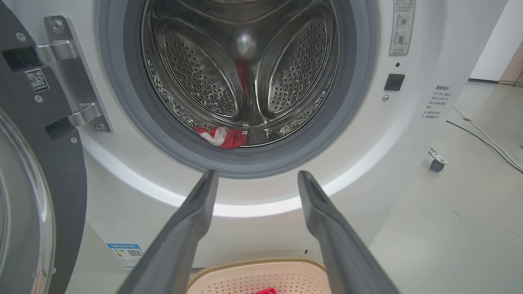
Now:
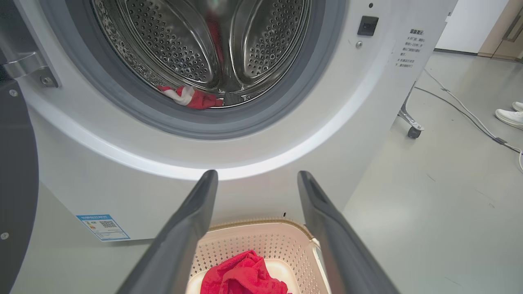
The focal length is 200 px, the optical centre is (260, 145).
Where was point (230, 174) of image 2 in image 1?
[254, 211]
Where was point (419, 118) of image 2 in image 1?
[442, 150]
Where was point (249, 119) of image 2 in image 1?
[277, 161]
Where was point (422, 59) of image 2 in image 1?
[448, 111]
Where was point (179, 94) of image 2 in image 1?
[213, 136]
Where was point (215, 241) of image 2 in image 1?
[236, 277]
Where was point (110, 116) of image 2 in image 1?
[151, 156]
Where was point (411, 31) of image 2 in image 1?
[437, 87]
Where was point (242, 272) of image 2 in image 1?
out of view
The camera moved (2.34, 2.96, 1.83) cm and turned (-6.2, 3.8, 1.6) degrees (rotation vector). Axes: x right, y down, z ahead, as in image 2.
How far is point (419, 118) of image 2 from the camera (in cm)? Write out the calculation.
Match in image 1: (442, 150)
Lens distortion: too large to triangulate
Estimated depth ≈ 101.7 cm
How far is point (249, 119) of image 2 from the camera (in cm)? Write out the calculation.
Match in image 1: (277, 161)
Lens distortion: small
With the camera's turn undone = (277, 161) rotated by (6.2, -3.8, -1.6) degrees = (264, 139)
Disparity in y = 139 − 119 = 20 px
Pixels from centre = 139 − 145 = -6 px
Depth = (focal length × move down − pixels from centre × move ahead) ÷ disparity = (200 × 2.96 − (-6) × 1.83) ÷ 20 = (592 − (-10.98)) ÷ 20 = 602.98 ÷ 20 = 30.1 cm
